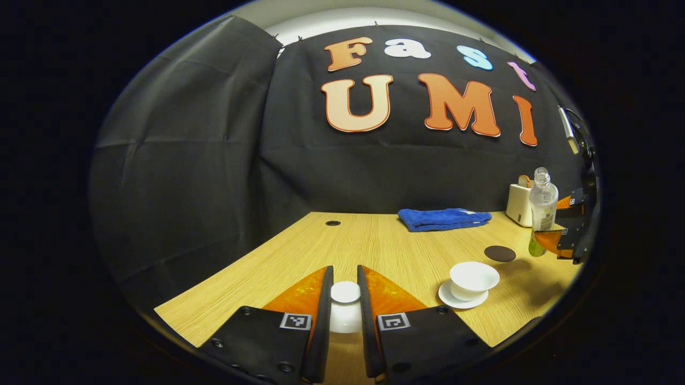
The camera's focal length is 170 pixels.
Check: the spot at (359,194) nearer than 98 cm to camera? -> yes
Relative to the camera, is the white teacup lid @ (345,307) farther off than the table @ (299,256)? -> no
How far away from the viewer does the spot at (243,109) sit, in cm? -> It's 56.5 cm away.
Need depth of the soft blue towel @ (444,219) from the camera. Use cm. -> Depth: 53.3 cm.
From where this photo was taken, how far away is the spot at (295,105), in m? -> About 0.709 m.
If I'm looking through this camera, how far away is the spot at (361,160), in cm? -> Roughly 71.1 cm from the viewpoint.
